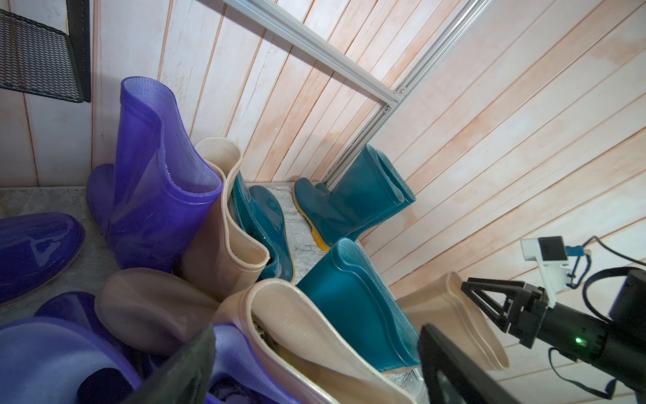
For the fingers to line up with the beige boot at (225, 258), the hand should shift 85 mm to the left.
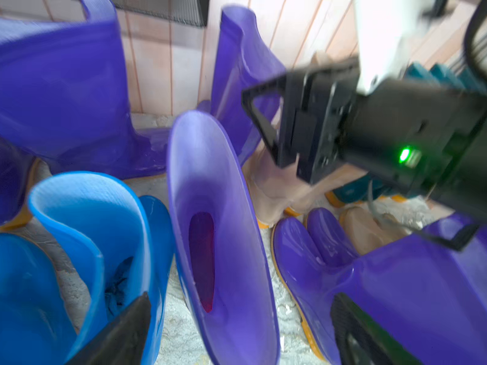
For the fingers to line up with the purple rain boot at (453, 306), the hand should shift 174 mm to the right.
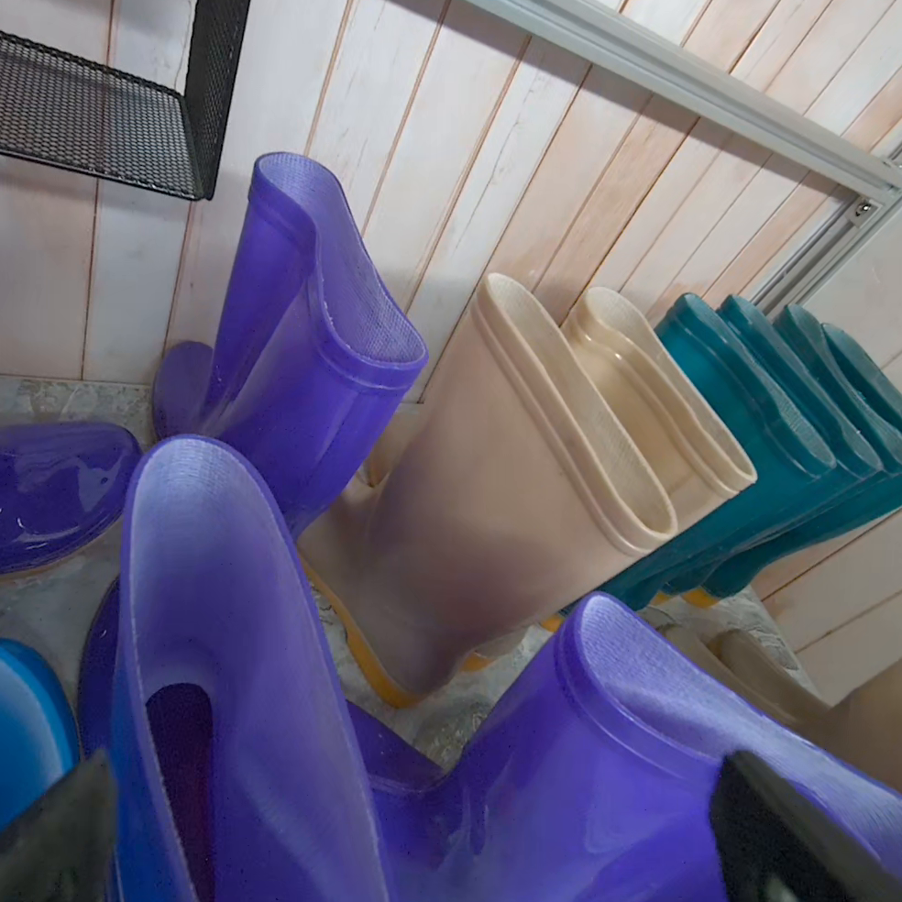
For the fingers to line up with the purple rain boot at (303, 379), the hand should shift 51 mm to the left.
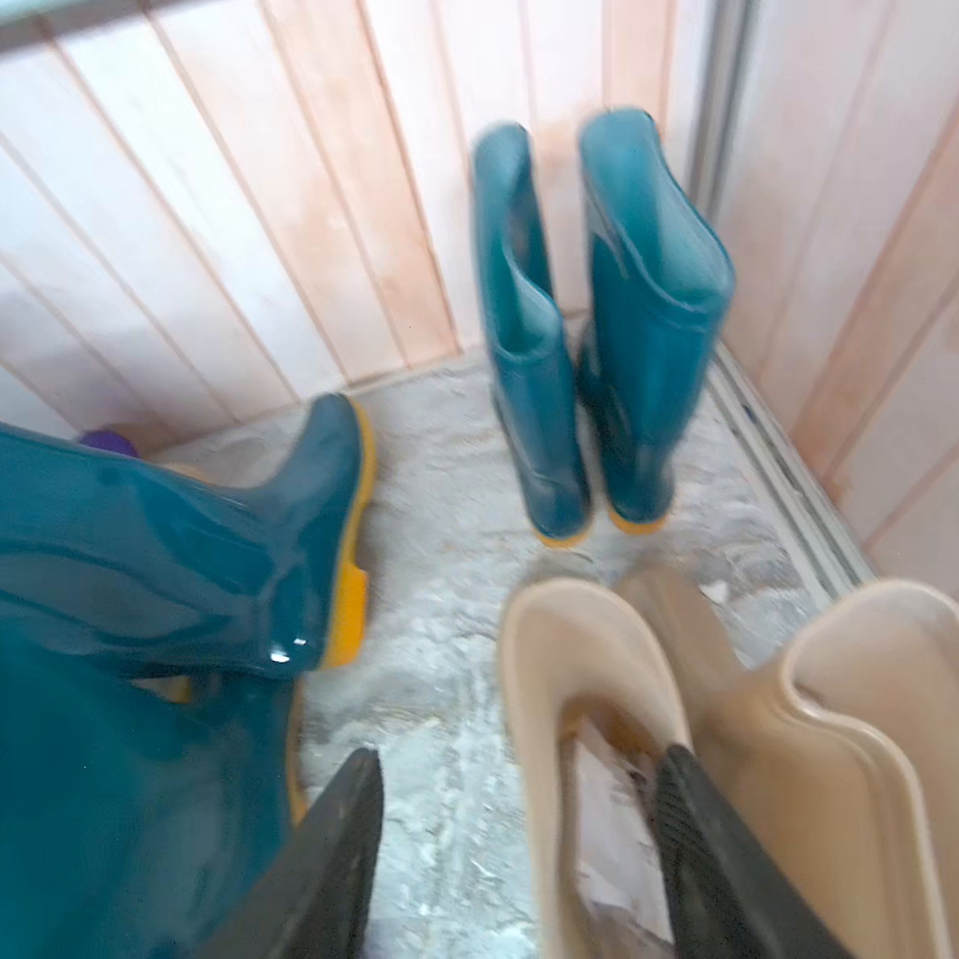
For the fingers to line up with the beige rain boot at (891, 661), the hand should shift 112 mm to the right.
